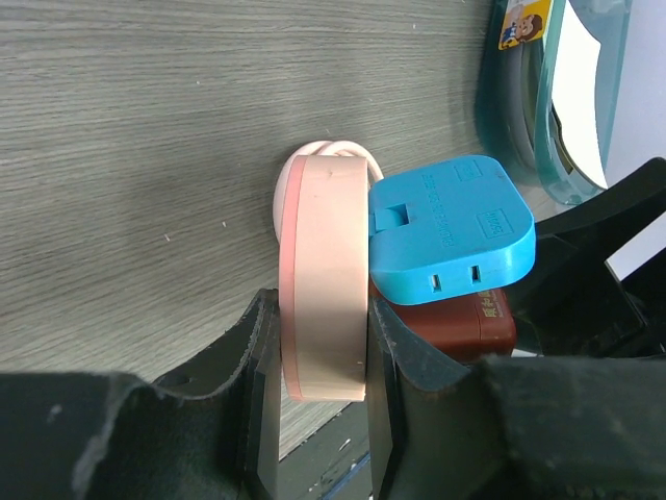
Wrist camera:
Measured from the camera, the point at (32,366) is 17.7 centimetres away.
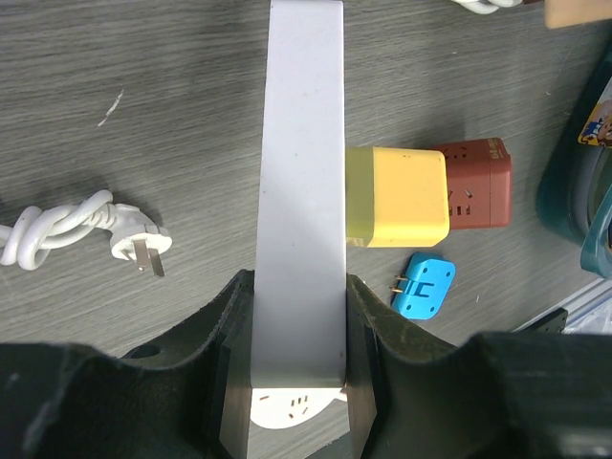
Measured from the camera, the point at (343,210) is 13.3 centimetres away.
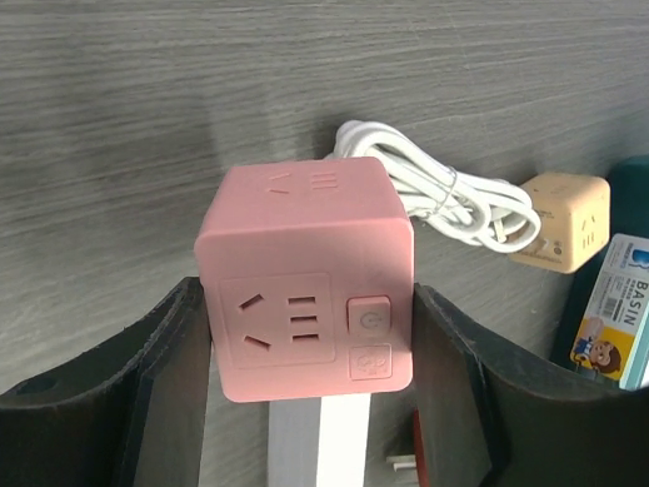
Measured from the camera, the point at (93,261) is 20.1 centimetres away.
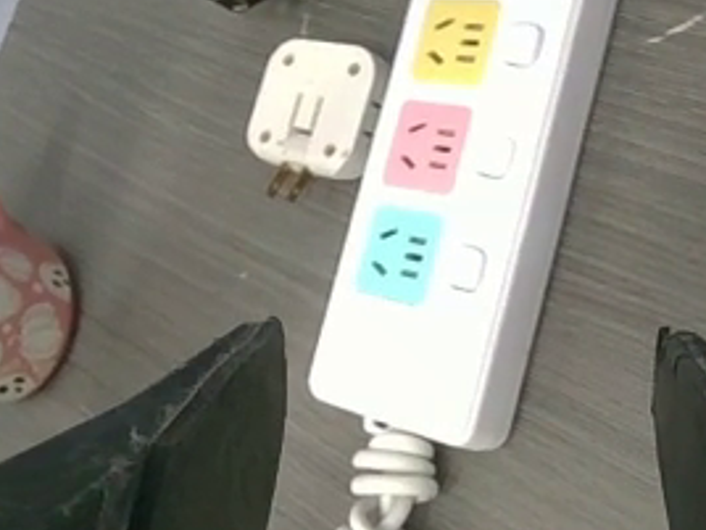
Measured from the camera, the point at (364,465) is 38.0 centimetres away.
